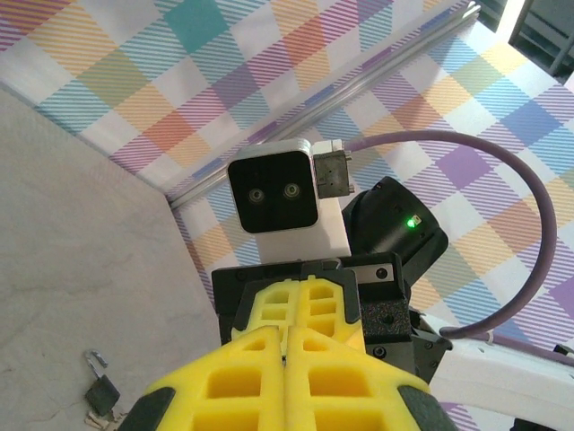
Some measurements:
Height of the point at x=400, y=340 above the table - 28.2cm
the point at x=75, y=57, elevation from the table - 10.3cm
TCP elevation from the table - 25.1cm
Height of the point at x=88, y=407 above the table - 0.0cm
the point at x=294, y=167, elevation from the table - 28.3cm
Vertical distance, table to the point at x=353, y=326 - 26.8cm
